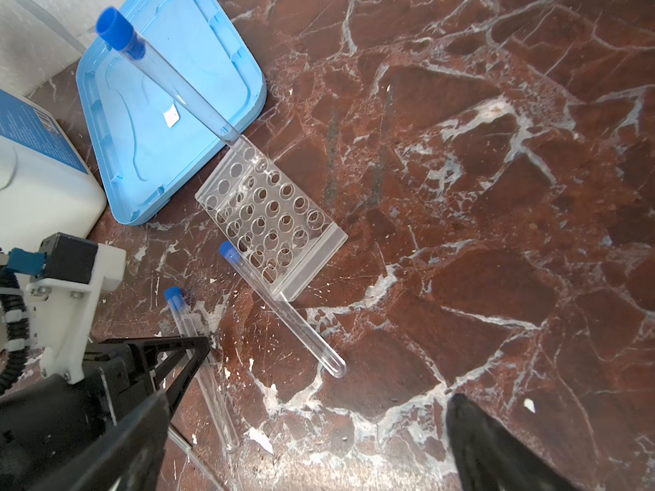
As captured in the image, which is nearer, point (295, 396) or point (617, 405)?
point (617, 405)

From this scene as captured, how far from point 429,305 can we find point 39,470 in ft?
0.844

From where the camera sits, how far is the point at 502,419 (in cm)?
19.0

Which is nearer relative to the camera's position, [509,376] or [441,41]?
[509,376]

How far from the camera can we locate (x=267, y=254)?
264 millimetres

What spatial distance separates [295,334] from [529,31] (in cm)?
29.5

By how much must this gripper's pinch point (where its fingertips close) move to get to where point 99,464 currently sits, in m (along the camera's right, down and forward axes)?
(-0.044, -0.003, -0.033)

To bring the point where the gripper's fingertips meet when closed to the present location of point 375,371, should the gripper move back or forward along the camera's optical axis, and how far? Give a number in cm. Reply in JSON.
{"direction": "forward", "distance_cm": 12.5}

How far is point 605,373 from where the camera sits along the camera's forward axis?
0.593ft

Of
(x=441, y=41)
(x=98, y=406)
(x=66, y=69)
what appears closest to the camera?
(x=98, y=406)

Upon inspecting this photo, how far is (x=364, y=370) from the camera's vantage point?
22.1 centimetres

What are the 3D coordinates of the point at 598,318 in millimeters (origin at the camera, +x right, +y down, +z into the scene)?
(166, 42, 187)

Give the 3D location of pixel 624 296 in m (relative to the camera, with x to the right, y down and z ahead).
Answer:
(0.179, 0.029, 0.185)

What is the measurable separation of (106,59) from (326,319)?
521mm

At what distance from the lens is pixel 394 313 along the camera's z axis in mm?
222

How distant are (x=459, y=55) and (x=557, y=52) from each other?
6.5 cm

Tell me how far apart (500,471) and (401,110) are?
244 millimetres

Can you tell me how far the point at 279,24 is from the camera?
1.038 feet

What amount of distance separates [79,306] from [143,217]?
6.58 inches

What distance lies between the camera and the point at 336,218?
0.252 metres

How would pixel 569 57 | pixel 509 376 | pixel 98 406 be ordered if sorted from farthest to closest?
pixel 569 57 > pixel 509 376 > pixel 98 406

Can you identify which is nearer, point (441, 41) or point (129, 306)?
point (441, 41)

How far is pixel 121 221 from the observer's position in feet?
1.042

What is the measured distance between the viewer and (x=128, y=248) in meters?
0.330

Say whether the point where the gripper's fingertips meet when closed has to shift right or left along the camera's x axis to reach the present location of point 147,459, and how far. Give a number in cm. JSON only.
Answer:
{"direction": "left", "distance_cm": 4.4}

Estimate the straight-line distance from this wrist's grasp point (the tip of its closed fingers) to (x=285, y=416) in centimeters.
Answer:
16.5

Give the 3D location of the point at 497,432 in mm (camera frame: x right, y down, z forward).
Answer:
(44, 46, 77)
